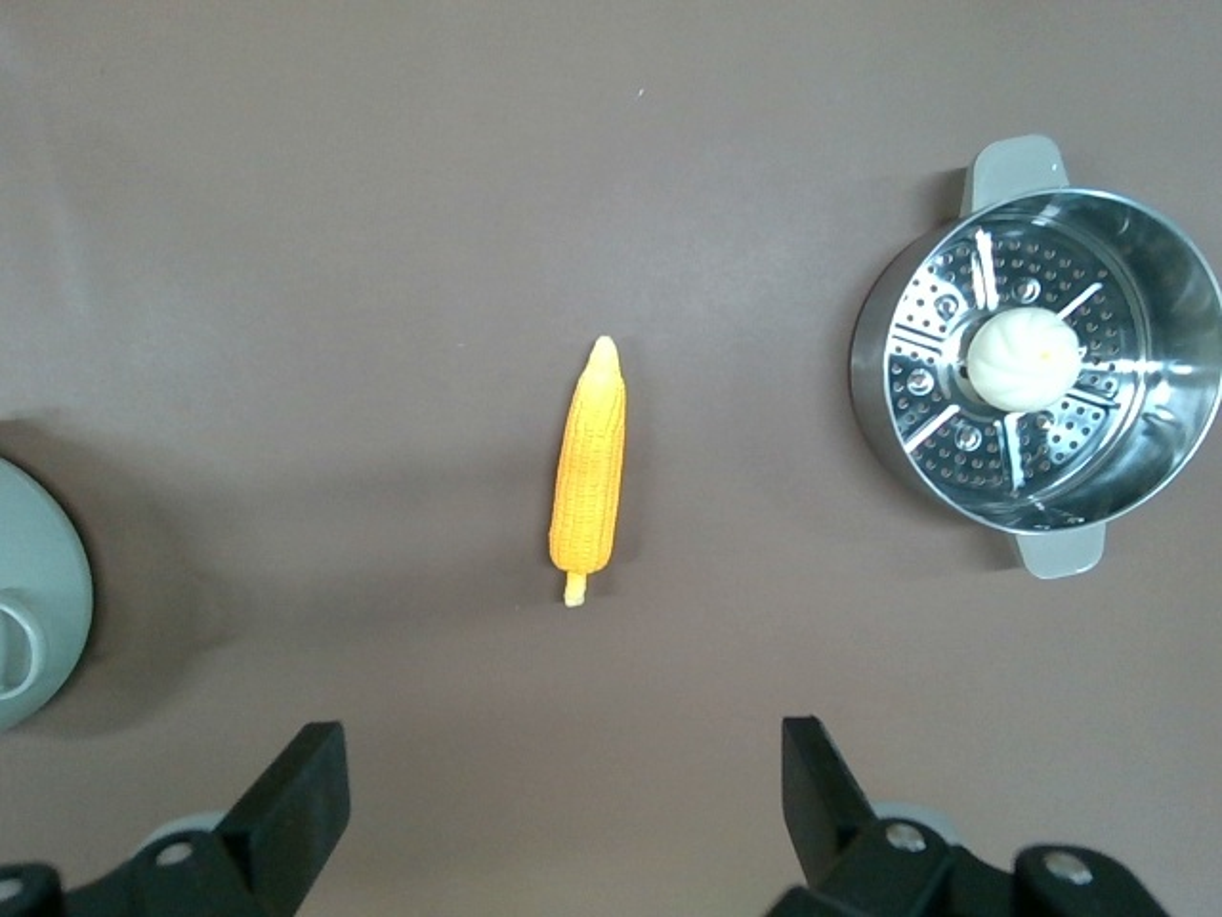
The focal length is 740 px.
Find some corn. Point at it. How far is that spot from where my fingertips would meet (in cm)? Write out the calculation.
Where the fingertips would meet: at (567, 730), depth ~ 16.4 cm
Corn: at (583, 511), depth ~ 55.4 cm
Ahead = object depth - fingertip depth = 55.4 - 16.4 = 39.0 cm
Right of the fingertips ~ -1.4 cm
Down from the fingertips ~ -2.3 cm
Straight-line distance = sqrt(ahead**2 + right**2 + down**2) = sqrt(39.0**2 + (-1.4)**2 + (-2.3)**2) = 39.1 cm
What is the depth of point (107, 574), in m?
0.605
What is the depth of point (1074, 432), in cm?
58.0
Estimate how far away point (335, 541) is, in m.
0.602
